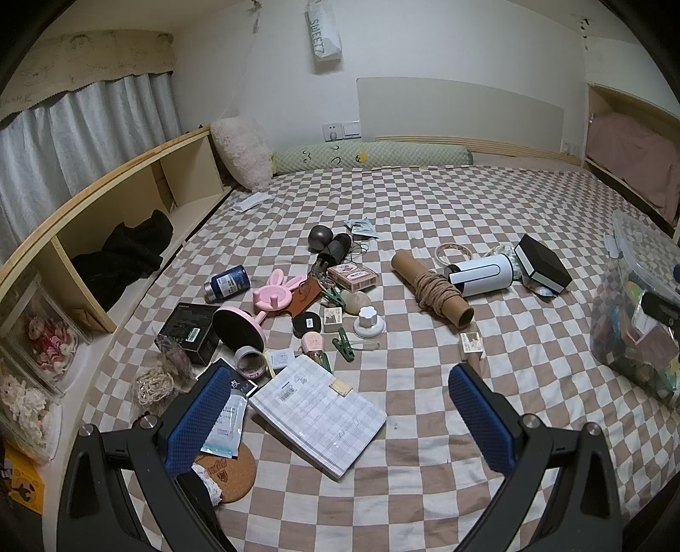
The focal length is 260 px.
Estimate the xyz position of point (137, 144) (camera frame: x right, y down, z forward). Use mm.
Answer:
(-806, -596, 697)

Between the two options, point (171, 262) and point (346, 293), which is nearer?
point (346, 293)

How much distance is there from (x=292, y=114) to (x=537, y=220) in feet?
3.52

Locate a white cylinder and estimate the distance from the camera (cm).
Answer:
[482,274], 40.9 cm

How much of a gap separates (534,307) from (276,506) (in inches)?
20.47

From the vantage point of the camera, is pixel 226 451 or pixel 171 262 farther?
pixel 171 262

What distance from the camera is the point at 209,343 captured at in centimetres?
38.6

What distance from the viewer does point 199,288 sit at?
0.52 m

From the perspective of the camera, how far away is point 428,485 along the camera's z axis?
0.22 metres

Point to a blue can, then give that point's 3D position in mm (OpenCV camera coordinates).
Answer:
[227,282], at (-215, -18, 480)

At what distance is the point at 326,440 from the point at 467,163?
119.4 centimetres

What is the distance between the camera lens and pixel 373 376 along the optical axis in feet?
1.18

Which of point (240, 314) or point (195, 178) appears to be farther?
point (195, 178)

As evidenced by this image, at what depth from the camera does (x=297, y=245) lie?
2.058 feet

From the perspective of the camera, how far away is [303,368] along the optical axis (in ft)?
1.11

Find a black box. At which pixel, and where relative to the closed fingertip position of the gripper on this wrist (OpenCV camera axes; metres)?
(542, 263), offset (0.389, -0.087, 0.250)

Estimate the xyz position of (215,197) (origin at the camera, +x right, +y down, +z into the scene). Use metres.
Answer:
(-0.468, -0.360, 0.882)

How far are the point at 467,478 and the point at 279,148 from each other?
1318 mm

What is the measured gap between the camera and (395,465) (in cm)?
25.2

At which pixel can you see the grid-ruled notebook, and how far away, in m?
(319,414), 0.292 m

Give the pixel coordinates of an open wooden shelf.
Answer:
[106, 212]

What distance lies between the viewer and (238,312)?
35.3 centimetres

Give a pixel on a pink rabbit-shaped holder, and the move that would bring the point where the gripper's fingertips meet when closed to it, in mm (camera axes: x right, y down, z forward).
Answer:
(276, 292), offset (-112, -32, 350)
